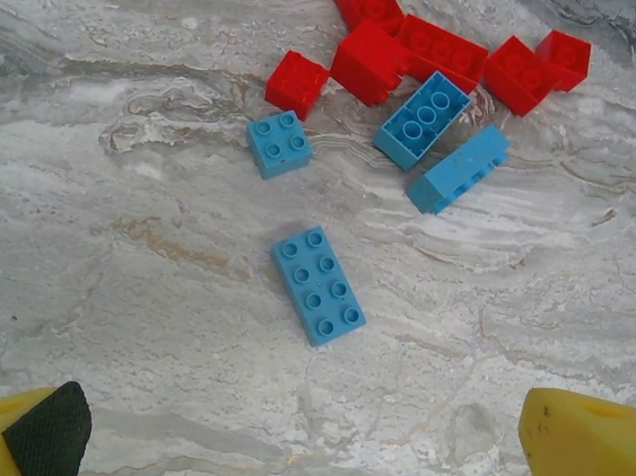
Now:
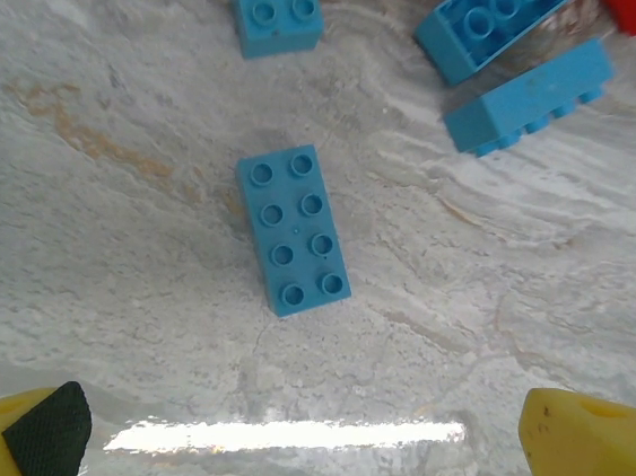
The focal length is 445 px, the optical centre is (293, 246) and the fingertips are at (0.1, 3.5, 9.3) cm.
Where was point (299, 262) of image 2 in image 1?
[326, 304]
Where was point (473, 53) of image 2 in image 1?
[413, 149]
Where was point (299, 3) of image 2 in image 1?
[295, 140]
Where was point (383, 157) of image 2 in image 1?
[370, 226]
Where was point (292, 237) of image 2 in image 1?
[317, 288]
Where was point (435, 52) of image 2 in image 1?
[389, 152]
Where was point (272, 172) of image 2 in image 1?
[297, 247]
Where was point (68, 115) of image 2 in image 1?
[155, 236]
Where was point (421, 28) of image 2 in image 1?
[376, 139]
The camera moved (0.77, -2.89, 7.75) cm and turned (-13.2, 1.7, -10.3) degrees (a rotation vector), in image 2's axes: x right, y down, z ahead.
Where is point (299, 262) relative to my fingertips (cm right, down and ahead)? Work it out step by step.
Same point in image 1: (326, 304)
Lens distortion: small
Corrected for the turn = (326, 304) rotated by (13.2, -1.7, 10.3) degrees = (311, 205)
Parallax in y = 205 - 262 = -57 px
Pixels from centre = 205 - 246 = -41 px
Depth = (focal length · move down - pixels from centre · move ahead) / parallax = (445 · (-2.89) - (-41) · 7.75) / (-57) = (-1286.05 - (-317.75)) / (-57) = -968.3 / (-57) = 17.0 cm
Right of the camera = (x - centre x) · depth / focal length = (299 - 293) · 17.0 / 445 = 0.2 cm
Down from the camera = (y - centre y) · depth / focal length = (262 - 246) · 17.0 / 445 = 0.6 cm
Offset = (right, down, depth) - fingertips = (0.2, 0.6, 17.0) - (0.1, 3.5, 9.3) = (0.1, -2.9, 7.7) cm
Between the fingers? no
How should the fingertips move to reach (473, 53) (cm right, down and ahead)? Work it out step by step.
Same point in image 1: (413, 149)
Lens distortion: small
Corrected for the turn = (413, 149) rotated by (13.2, -1.7, 10.3) degrees = (433, 60)
Parallax in x = 433 - 473 = -40 px
Pixels from centre = 433 - 293 = 140 px
Depth = (focal length · move right - pixels from centre · move ahead) / parallax = (445 · 0.77 - 140 · 7.75) / (-40) = (342.65 - 1085) / (-40) = -742.35 / (-40) = 18.6 cm
Right of the camera = (x - centre x) · depth / focal length = (473 - 293) · 18.6 / 445 = 7.5 cm
Down from the camera = (y - centre y) · depth / focal length = (53 - 246) · 18.6 / 445 = -8.1 cm
Offset = (right, down, depth) - fingertips = (7.5, -8.1, 18.6) - (0.1, 3.5, 9.3) = (7.4, -11.6, 9.3) cm
Between the fingers? no
